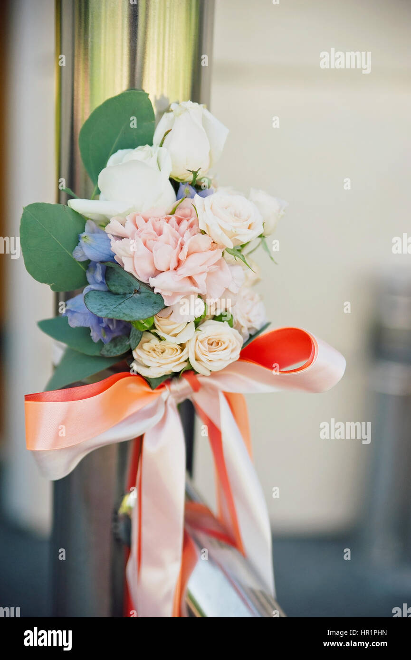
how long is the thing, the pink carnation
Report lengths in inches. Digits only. 2.6
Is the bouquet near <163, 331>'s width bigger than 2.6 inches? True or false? true
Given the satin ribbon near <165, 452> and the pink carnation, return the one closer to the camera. pink carnation
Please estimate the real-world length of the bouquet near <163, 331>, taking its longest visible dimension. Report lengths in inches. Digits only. 10.6
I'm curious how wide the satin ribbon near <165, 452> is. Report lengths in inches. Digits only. 6.6
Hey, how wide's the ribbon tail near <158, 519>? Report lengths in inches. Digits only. 1.1
